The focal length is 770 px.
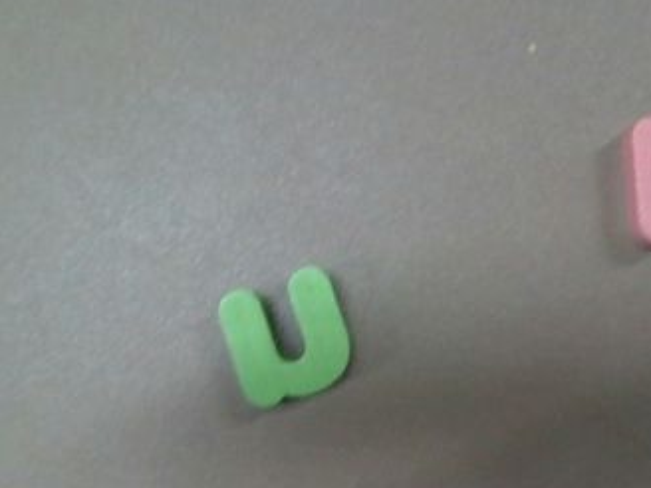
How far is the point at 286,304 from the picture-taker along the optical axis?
16.0 cm

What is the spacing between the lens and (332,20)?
0.542 ft

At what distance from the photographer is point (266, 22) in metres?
0.17

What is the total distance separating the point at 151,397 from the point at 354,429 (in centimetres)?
4.2

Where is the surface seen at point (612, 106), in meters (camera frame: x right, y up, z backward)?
(0.060, 0.029, -0.161)

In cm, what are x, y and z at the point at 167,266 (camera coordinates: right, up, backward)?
(-3.2, -0.5, -16.2)

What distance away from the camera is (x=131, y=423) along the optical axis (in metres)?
0.16

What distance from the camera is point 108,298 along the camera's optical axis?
162 mm

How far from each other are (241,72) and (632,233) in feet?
0.29

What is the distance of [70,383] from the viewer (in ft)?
0.53

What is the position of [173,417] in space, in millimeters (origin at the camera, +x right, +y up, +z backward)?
(-31, -36, -159)

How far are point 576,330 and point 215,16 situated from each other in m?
0.10

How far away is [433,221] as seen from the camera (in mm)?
161

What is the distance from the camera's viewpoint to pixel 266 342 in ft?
0.50

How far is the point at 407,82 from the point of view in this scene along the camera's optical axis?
0.16 metres

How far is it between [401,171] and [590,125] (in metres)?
0.04

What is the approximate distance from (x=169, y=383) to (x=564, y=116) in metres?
0.10

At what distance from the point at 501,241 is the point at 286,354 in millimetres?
50
